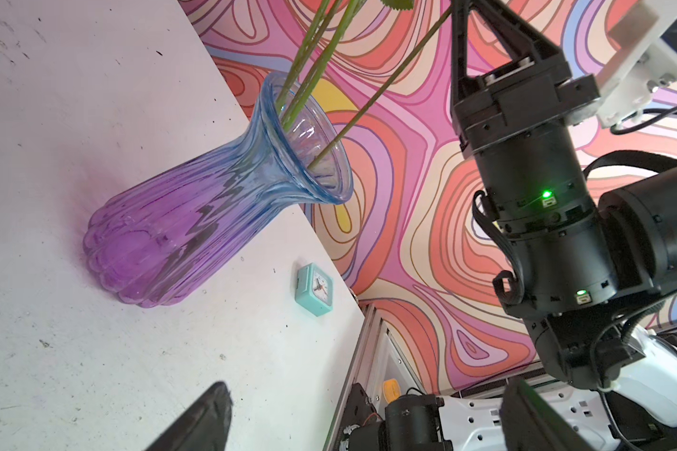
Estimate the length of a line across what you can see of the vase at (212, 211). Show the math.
True size ≈ 22.5 cm
Opposite edges: (111, 291), (328, 121)
Size in the image = sqrt((328 - 111)^2 + (291 - 121)^2) = 276 px
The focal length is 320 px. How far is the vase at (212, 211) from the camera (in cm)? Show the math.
Depth = focal length * true size / size in the image = 320 * 22.5 / 276 = 26.1 cm
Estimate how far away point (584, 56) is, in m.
0.505
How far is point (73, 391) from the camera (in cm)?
23.1
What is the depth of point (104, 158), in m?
0.323
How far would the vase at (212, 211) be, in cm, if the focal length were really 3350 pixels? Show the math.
Depth = focal length * true size / size in the image = 3350 * 22.5 / 276 = 273.1 cm
